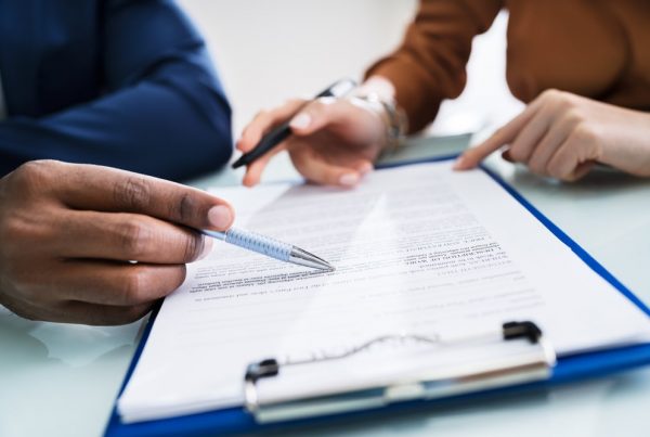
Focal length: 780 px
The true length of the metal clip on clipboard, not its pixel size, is 4.8 inches.
